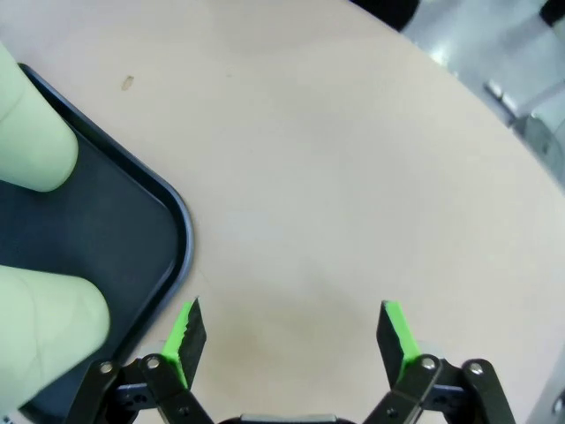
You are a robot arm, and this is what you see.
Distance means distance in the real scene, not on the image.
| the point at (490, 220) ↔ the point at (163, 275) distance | 12 inches |
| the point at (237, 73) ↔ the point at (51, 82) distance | 8 inches |
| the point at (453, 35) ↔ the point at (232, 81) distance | 72 inches |
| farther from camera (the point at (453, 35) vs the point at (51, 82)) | The point at (453, 35) |
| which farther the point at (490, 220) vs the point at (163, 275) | The point at (490, 220) |
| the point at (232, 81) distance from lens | 11 inches |
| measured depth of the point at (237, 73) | 11 inches |
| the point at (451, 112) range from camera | 12 inches |
